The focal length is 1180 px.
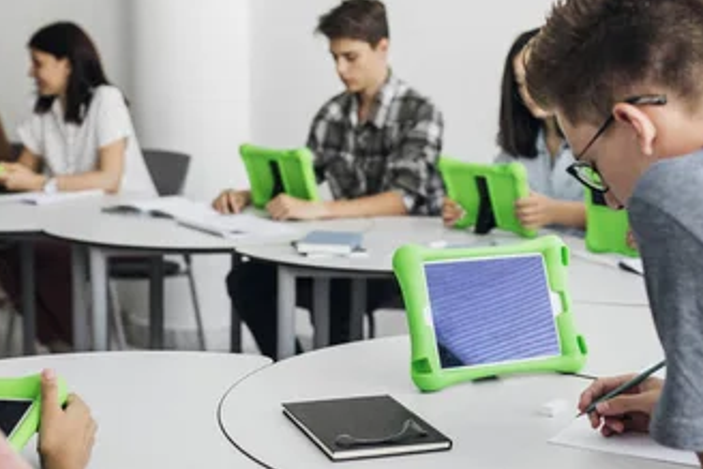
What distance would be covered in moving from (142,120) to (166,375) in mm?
3203

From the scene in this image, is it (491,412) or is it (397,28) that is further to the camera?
(397,28)

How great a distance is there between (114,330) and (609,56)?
367 centimetres

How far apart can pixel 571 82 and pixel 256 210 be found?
8.05 ft

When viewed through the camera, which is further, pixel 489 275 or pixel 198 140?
pixel 198 140

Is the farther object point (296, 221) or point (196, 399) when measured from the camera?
point (296, 221)

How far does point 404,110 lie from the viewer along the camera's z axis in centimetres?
384

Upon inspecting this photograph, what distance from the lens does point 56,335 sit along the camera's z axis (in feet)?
14.3

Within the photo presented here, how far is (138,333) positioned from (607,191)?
3.92 metres

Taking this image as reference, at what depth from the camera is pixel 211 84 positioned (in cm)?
492

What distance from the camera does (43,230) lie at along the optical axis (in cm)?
346

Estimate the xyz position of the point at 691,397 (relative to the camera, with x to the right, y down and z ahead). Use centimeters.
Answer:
(34, 16, 118)

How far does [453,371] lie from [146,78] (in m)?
3.42

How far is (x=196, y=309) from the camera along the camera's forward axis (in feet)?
15.6

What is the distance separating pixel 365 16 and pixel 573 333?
78.5 inches

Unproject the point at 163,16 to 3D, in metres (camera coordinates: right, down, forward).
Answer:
(-0.77, -0.90, 4.89)

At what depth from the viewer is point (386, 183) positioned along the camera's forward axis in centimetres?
387

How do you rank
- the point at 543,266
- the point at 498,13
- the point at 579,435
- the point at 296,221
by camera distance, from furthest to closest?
the point at 498,13 > the point at 296,221 > the point at 543,266 > the point at 579,435

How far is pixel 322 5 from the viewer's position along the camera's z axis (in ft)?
15.8

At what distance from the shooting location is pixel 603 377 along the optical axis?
1.82 m

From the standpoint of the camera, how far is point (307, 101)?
4917 mm

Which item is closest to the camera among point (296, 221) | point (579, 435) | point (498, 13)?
point (579, 435)

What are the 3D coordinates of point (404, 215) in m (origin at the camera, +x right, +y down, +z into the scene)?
(0.17, -0.06, 3.76)
